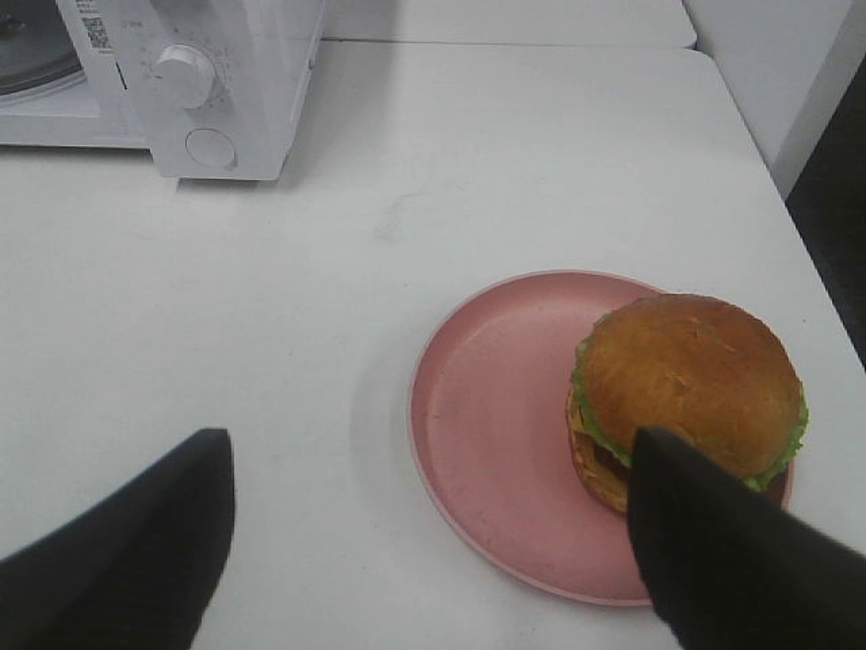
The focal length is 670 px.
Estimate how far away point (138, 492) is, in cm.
9.1
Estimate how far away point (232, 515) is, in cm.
11.7
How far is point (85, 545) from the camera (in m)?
0.078
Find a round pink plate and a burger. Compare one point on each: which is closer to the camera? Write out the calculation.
Round pink plate: at (486, 420), depth ~ 38.7 cm
Burger: at (690, 379), depth ~ 28.7 cm
Comparison: 28.7 < 38.7
Closer: burger
